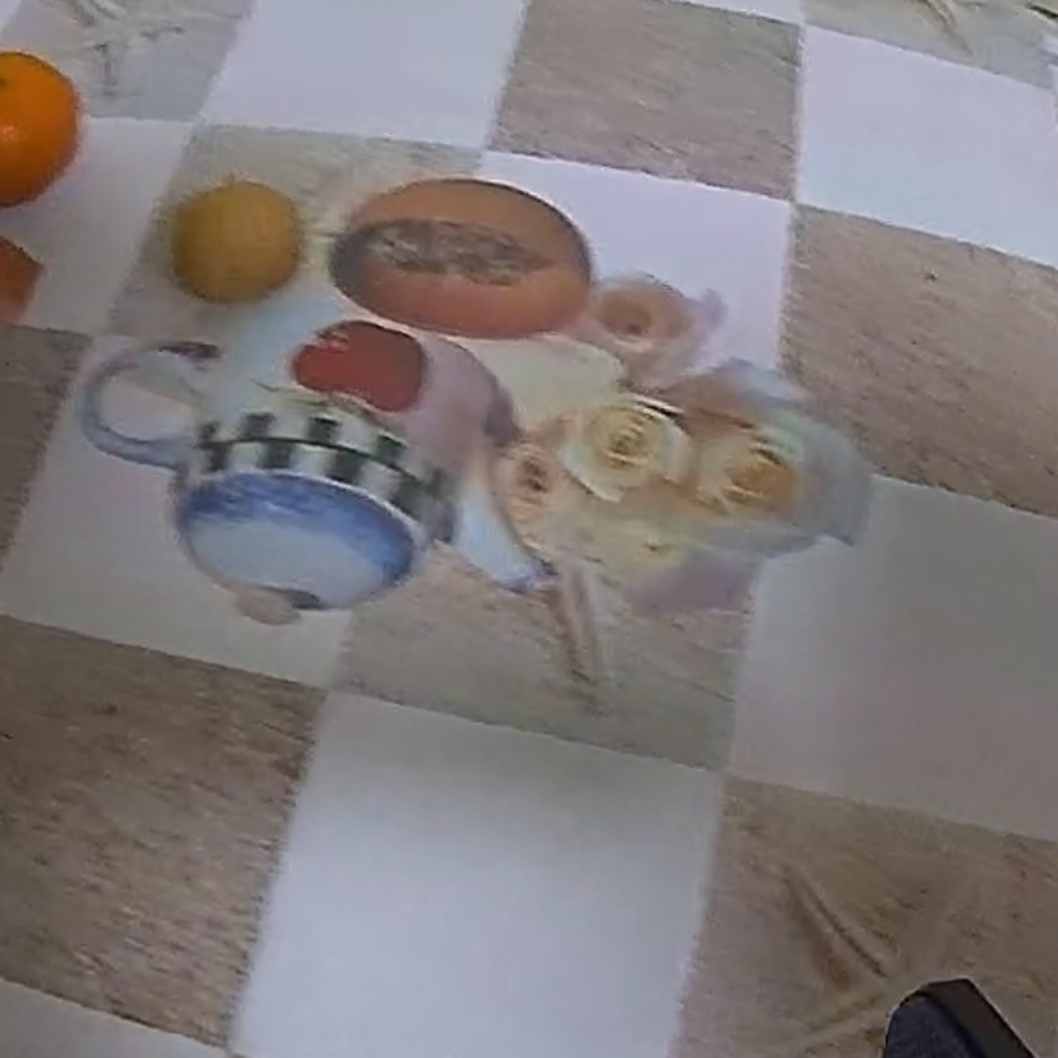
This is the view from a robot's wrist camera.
- the small yellow fruit located at (236,242) - width: 2.6 centimeters.
- depth to the small yellow fruit located at (236,242): 20.7 centimeters.
